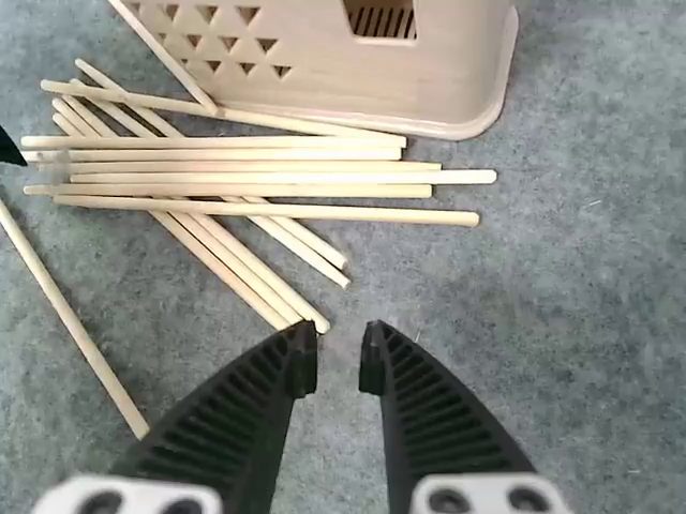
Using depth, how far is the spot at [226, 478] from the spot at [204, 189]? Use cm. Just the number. 16.8
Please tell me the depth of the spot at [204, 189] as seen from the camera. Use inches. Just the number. 8.8
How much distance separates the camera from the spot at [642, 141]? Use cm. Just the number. 19.4
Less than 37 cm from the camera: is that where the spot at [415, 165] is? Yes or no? yes
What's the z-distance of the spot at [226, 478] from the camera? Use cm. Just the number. 7.8
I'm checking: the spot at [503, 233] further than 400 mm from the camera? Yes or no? no
